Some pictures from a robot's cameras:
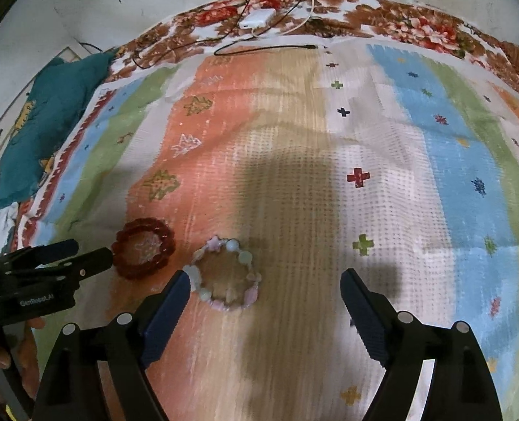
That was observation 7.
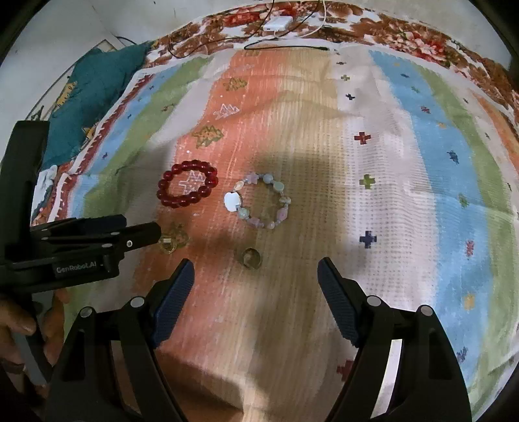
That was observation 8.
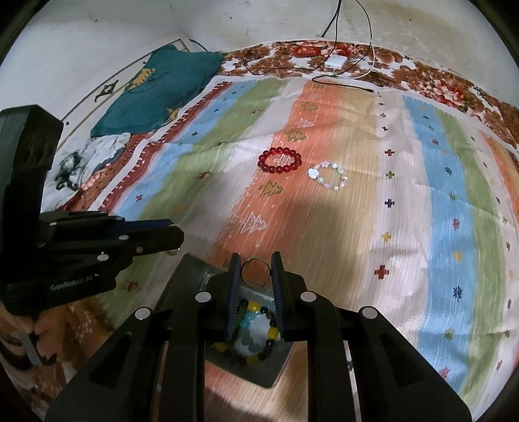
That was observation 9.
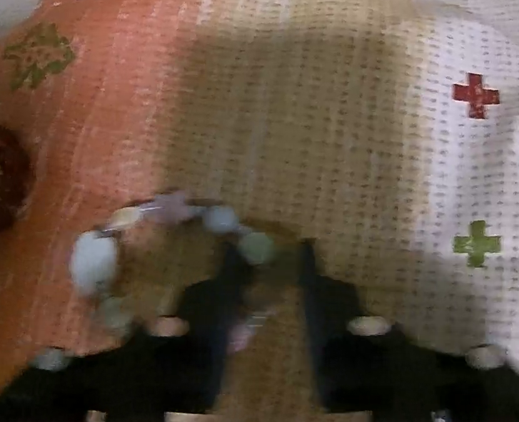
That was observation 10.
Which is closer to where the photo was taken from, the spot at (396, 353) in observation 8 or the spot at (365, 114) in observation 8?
The spot at (396, 353) in observation 8
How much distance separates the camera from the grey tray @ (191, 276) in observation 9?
19.7cm
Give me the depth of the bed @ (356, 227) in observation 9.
25.4cm
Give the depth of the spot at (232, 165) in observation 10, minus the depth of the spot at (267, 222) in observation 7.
-5.0cm
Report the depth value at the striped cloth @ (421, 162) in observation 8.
16.7cm
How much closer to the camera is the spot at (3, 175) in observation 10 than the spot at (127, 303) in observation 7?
3.7cm
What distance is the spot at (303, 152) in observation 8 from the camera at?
20.6cm
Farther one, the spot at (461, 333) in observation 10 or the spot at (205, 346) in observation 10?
The spot at (461, 333) in observation 10
